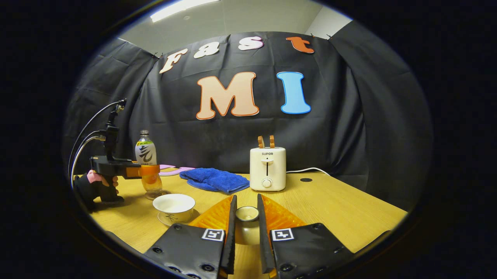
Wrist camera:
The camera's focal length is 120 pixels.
[request] How wide should I open the fingers to get around the white toaster? Report lengths in cm. No need to be exact.
[reply] 13
[request] The blue towel is how far from the camera? Report lengths in cm. No need to be exact.
[reply] 48
